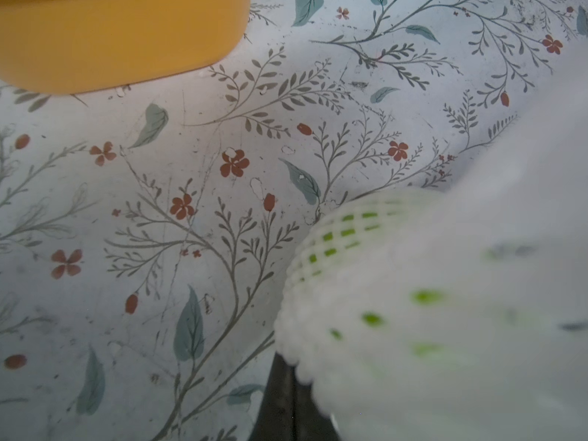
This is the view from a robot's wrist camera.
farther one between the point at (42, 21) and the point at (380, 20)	the point at (380, 20)
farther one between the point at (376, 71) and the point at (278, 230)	the point at (376, 71)
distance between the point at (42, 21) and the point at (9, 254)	9.6 cm
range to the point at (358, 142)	15.4 cm
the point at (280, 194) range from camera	14.0 cm
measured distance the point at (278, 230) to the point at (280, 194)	1.9 cm
